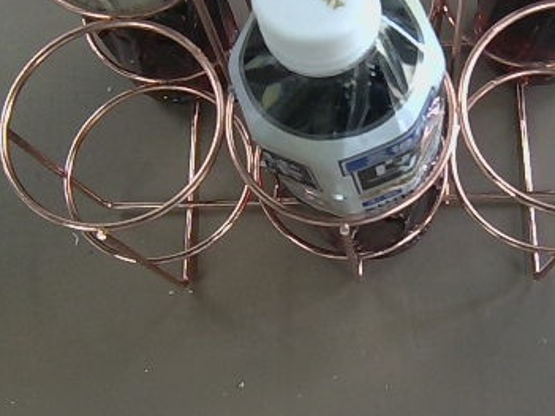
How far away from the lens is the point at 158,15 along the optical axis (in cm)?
30.3

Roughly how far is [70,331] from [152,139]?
0.11 m

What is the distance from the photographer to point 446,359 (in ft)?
1.16

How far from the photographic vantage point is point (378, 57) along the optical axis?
0.19m

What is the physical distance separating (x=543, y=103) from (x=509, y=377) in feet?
0.48

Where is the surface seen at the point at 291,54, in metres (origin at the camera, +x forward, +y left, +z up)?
(0.177, -0.003, 0.037)

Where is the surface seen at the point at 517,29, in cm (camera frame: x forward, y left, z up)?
(33.1, -11.1, 8.2)

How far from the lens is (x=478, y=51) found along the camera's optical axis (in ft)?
0.89

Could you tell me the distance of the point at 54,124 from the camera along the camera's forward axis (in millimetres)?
423

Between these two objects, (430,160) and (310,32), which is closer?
(310,32)

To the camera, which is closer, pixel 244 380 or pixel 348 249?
pixel 348 249

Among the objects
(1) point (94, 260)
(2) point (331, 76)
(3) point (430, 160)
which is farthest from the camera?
(1) point (94, 260)

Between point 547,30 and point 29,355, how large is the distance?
0.981 feet

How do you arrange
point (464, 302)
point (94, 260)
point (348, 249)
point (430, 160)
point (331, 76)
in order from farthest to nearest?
point (94, 260)
point (464, 302)
point (348, 249)
point (430, 160)
point (331, 76)

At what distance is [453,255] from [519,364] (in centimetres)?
6.2

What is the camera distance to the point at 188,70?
1.171ft

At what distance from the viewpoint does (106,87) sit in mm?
425

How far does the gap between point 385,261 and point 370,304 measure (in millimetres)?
23

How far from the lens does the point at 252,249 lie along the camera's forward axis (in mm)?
384

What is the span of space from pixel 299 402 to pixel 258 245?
8.2 centimetres

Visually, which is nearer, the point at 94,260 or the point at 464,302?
the point at 464,302

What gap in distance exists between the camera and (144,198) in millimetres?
402

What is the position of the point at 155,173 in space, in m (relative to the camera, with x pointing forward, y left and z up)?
(0.405, 0.065, 0.019)
